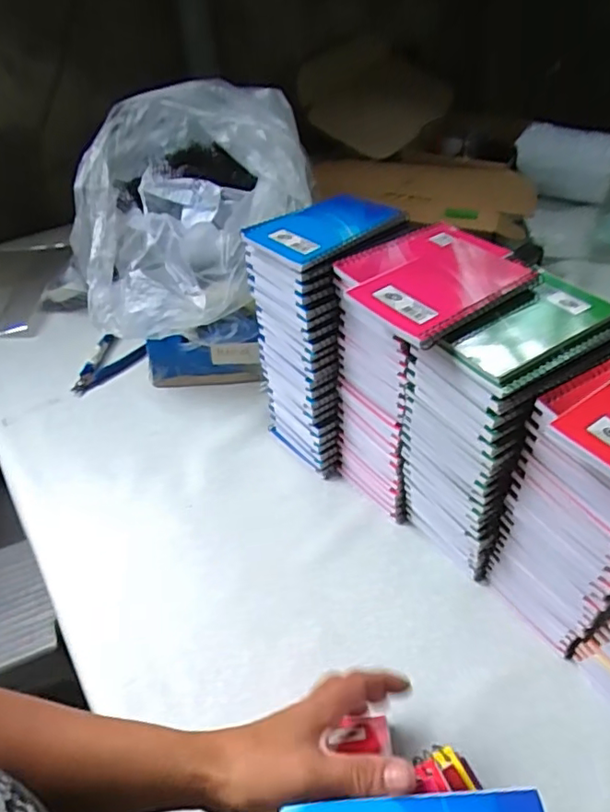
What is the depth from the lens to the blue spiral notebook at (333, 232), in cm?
51.6
